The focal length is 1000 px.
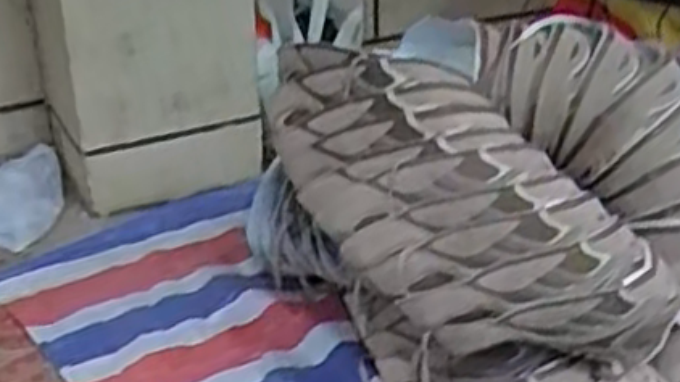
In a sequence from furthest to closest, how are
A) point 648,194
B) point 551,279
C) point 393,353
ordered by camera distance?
point 393,353 > point 648,194 > point 551,279

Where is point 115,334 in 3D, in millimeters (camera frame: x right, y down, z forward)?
(-297, 190, 1294)

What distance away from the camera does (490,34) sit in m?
1.078

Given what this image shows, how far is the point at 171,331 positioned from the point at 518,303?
0.498m

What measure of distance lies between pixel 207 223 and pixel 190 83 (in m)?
0.232

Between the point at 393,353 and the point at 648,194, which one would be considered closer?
the point at 648,194

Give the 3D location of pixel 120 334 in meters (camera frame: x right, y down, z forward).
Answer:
(-0.291, 0.190, 1.296)

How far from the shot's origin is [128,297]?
1.329 meters

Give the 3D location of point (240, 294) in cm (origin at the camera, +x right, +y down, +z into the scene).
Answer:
(-13.1, 13.7, 131.0)

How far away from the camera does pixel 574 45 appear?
1.055 meters

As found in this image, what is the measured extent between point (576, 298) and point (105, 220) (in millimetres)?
773

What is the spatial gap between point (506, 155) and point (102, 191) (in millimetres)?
705

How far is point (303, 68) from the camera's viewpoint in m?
1.066

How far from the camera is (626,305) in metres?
0.935

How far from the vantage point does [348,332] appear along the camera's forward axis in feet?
4.016

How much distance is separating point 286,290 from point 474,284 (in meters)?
0.410

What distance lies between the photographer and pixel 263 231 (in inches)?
51.40

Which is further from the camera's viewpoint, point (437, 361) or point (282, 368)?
point (282, 368)

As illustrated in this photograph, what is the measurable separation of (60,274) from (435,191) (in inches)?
24.53

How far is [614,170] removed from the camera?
1.046 meters

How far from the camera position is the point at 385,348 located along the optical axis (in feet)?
3.876

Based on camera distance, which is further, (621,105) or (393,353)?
(393,353)

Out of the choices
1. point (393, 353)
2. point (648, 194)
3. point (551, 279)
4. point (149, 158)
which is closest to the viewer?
point (551, 279)
